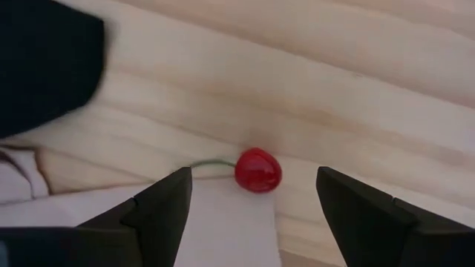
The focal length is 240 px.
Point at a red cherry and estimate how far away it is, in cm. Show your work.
Position in the image: (258, 170)
Edge pixels: (238, 160), (278, 184)
Size in the image = √((278 − 238)² + (184 − 160)²) = 47 px
True size ≈ 2.6 cm
Distance = focal length × true size ÷ size in the image = 240 × 2.6 ÷ 47 = 13.3 cm
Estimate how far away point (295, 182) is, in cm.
14.0
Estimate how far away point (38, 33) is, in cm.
12.4
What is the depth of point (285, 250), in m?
0.15
